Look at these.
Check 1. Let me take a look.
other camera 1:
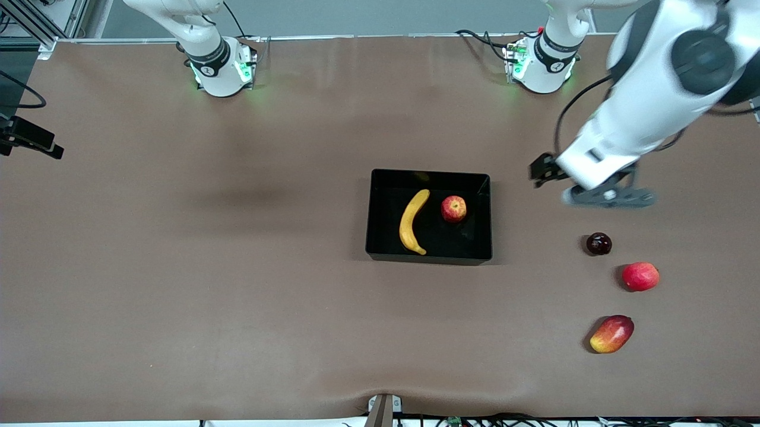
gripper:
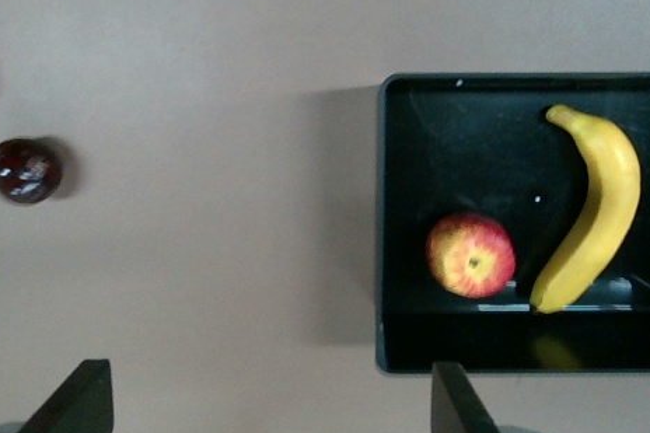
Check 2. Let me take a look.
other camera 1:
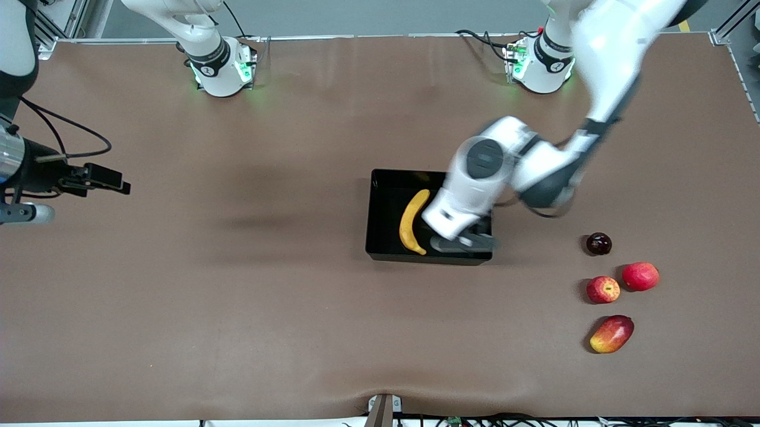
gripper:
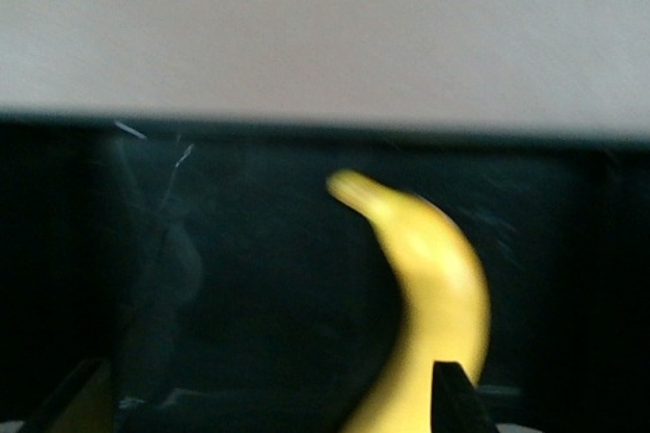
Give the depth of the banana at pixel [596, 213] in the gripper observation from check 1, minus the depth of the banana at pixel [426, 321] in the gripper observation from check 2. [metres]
0.214m

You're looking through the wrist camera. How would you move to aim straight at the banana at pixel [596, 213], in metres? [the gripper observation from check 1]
0.265m to the right; 0.010m up

